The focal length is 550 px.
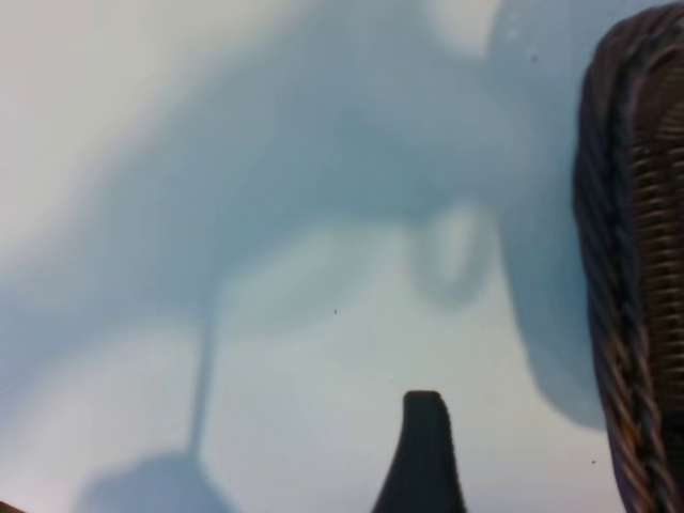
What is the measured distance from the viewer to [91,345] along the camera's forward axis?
23.7 centimetres

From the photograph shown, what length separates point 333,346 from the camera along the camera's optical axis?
23.2cm

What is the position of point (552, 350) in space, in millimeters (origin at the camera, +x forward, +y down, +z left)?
(227, 44, -83)

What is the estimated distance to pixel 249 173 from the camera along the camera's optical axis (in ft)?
0.763

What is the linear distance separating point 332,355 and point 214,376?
2.02 inches

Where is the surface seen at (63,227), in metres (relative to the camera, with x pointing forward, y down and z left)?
(0.237, -0.006, 0.122)

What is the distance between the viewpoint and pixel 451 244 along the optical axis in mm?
230

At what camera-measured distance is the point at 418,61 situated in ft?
0.759

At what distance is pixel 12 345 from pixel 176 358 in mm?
70

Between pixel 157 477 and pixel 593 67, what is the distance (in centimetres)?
24.9

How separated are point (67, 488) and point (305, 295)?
13.0cm

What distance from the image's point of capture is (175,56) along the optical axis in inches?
9.29

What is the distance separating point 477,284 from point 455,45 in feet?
0.328

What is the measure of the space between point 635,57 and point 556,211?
70 millimetres

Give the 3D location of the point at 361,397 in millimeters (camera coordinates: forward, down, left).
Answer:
(231, 64, -5)

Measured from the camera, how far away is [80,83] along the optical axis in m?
0.239

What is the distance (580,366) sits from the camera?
227 mm

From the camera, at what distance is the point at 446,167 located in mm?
231
